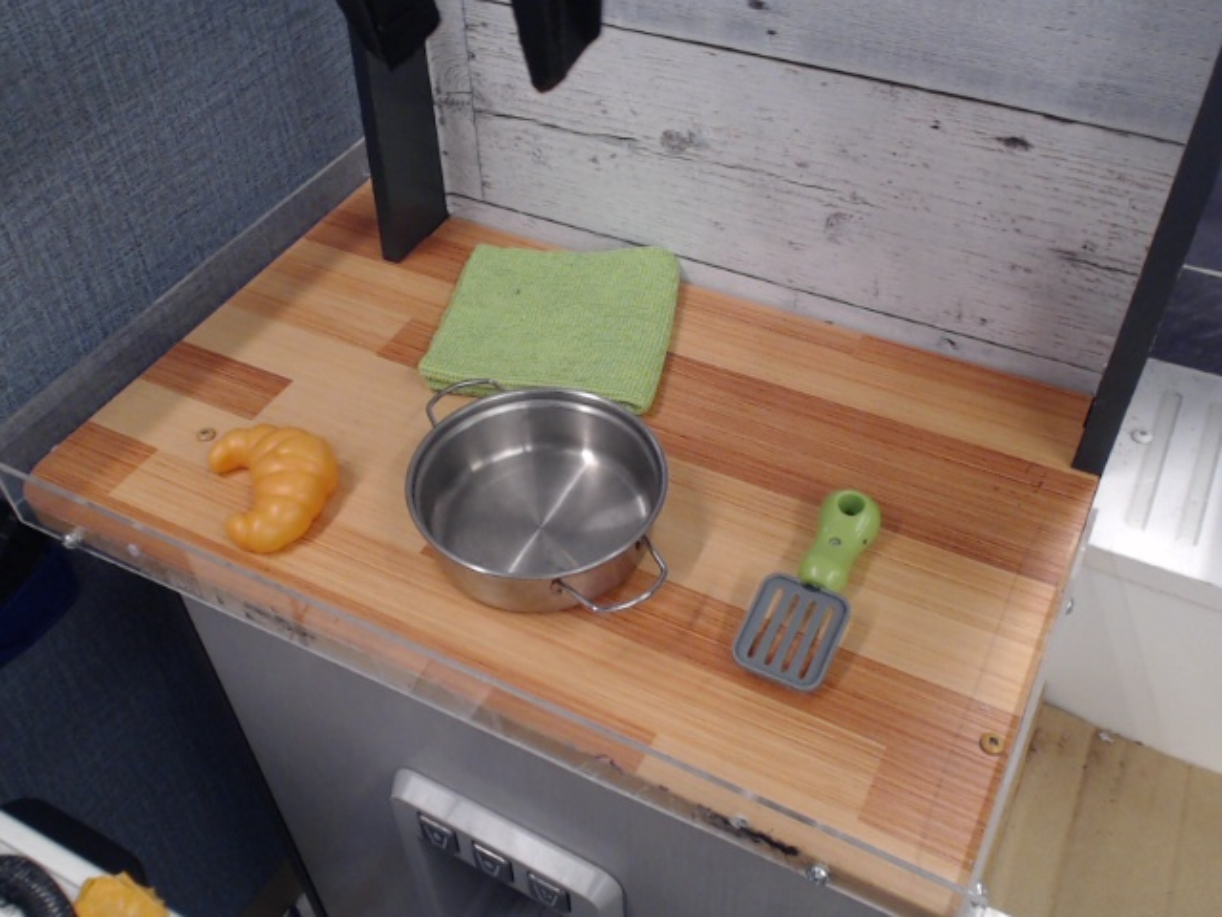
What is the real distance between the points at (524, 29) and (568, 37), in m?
0.017
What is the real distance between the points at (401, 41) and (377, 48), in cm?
0.9
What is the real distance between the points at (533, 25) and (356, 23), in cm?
6.7
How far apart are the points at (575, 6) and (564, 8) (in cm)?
0.6
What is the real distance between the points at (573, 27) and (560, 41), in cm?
1.6
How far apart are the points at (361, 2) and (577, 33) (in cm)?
6.4
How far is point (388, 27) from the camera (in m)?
0.343
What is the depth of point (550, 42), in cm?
30.7
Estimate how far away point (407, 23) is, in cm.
34.9
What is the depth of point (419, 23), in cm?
35.4
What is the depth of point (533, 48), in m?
0.312
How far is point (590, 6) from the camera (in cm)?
32.1
